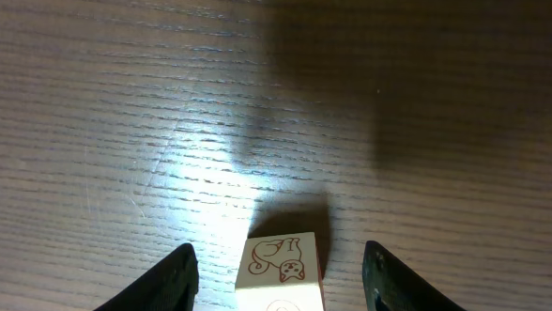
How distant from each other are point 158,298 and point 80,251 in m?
0.103

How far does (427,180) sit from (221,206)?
0.083m

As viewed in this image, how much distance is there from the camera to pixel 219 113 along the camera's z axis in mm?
113

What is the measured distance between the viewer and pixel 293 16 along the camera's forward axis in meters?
0.100

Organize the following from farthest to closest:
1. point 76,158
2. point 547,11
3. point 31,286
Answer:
point 31,286 → point 76,158 → point 547,11

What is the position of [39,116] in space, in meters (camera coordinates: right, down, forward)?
(-0.093, -0.015, 0.118)

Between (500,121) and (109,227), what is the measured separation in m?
0.164

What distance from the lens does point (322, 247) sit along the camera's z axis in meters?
0.133

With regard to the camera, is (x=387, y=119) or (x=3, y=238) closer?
(x=387, y=119)

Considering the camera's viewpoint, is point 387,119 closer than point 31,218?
Yes

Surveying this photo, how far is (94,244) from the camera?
0.460 feet

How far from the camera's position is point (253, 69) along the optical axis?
106 millimetres

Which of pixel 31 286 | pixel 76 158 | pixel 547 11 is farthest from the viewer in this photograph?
pixel 31 286

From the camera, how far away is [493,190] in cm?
11.8

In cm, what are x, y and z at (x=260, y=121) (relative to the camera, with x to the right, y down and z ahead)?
(-0.6, -1.3, 11.4)

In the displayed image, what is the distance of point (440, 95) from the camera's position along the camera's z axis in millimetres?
106

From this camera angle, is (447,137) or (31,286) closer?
(447,137)

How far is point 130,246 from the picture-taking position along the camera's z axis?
13.9 cm

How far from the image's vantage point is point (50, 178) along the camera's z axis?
0.420ft

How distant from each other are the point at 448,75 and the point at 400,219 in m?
0.058

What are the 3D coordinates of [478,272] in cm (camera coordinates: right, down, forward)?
(8.9, 5.2, 13.3)

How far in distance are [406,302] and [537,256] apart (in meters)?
0.103

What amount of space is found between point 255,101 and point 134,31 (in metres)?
0.048
